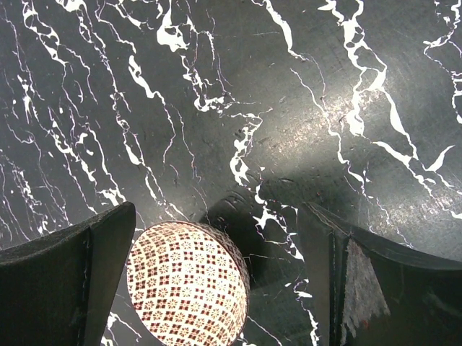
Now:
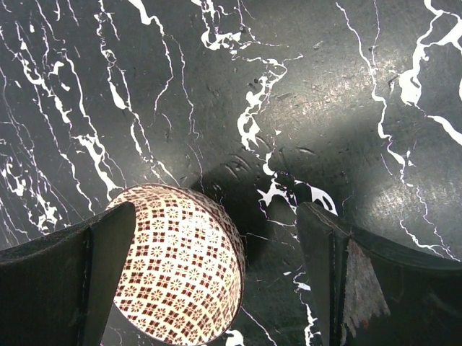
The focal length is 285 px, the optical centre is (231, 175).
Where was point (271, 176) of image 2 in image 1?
[262, 204]
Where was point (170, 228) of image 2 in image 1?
[185, 258]
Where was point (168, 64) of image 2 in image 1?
[171, 126]
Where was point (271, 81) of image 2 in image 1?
[252, 130]
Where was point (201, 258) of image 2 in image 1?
[214, 281]
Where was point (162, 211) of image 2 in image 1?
[177, 244]
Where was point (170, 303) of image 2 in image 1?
[191, 323]
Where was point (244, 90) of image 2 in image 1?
[232, 139]
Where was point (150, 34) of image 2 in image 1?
[154, 105]
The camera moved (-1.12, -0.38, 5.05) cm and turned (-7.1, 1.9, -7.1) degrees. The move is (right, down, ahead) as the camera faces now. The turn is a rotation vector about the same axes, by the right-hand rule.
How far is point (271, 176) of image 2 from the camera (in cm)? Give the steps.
In image 1: (262, 204)
Lens distortion: small
Without the rotation = (262, 204) rotated by (7.1, -1.9, 7.1) degrees = (251, 172)
Disparity in x = 251 - 271 = -20 px
Pixels from centre = 251 - 231 = 20 px
Depth = (focal length * move right - pixels from centre * move ahead) / disparity = (285 * (-1.12) - 20 * 5.05) / (-20) = (-319.2 - 101) / (-20) = -420.2 / (-20) = 21.0 cm
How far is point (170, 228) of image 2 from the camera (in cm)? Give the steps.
In image 1: (185, 258)
Lens distortion: small
Without the rotation = (185, 258) rotated by (7.1, -1.9, 7.1) degrees = (169, 215)
Disparity in y = 215 - 228 = -13 px
Pixels from centre = 215 - 175 = 40 px
Depth = (focal length * move down - pixels from centre * move ahead) / disparity = (285 * (-0.38) - 40 * 5.05) / (-13) = (-108.3 - 202) / (-13) = -310.3 / (-13) = 23.9 cm
